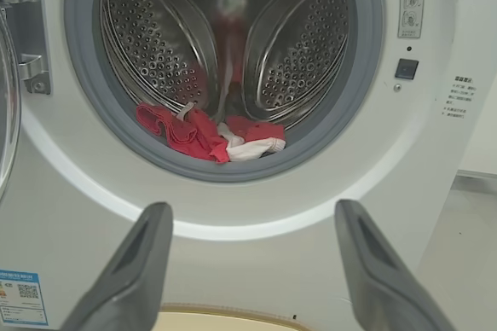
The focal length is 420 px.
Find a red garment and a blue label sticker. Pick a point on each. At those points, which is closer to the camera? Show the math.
Red garment: at (255, 130), depth ≈ 46.7 cm
Blue label sticker: at (16, 286), depth ≈ 53.3 cm
Depths: 46.7 < 53.3
Closer to the camera: red garment
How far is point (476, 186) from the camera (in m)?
1.248
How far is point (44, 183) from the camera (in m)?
0.458
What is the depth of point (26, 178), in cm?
45.4
